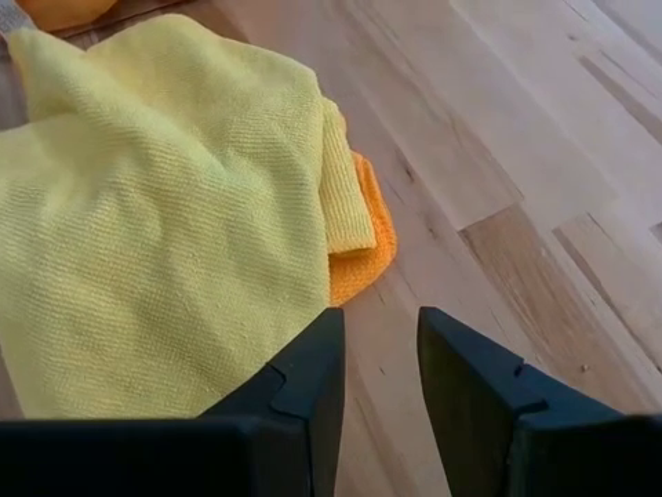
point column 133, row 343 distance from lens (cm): 17
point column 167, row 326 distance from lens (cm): 17
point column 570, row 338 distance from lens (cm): 21
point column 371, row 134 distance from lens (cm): 26
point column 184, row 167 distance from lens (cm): 18
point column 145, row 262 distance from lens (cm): 17
